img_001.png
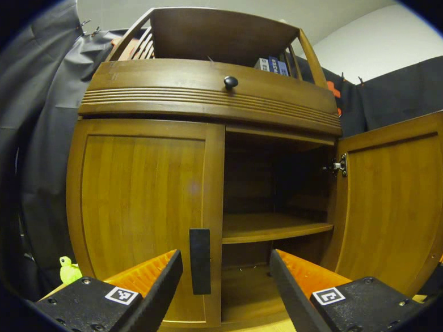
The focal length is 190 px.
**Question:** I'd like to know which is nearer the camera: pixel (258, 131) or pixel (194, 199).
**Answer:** Pixel (194, 199).

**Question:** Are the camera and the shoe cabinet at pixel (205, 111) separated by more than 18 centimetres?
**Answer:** Yes.

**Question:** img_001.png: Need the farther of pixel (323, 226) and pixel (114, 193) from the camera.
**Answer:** Pixel (323, 226).

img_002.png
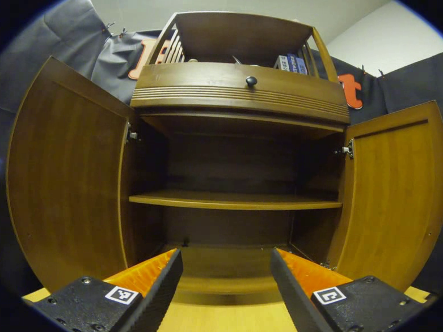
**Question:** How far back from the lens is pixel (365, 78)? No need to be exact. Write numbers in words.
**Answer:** Seventy centimetres.

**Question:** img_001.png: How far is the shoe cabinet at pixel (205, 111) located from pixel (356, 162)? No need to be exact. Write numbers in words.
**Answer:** Twenty-eight centimetres.

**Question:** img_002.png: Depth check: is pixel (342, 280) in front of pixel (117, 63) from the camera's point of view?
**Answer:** Yes.

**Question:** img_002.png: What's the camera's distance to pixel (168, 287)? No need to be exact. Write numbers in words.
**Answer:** Nine centimetres.

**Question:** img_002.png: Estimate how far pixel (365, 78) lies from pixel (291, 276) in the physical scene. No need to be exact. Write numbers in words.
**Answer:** One hundred twenty-one centimetres.

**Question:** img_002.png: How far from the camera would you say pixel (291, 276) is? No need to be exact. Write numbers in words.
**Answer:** Nine centimetres.

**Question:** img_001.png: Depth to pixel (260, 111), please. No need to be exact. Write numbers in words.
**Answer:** Twenty-nine centimetres.

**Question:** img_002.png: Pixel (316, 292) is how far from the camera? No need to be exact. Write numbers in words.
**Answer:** Six centimetres.

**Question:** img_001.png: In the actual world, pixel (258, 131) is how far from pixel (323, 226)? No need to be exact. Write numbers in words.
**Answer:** Twenty-four centimetres.

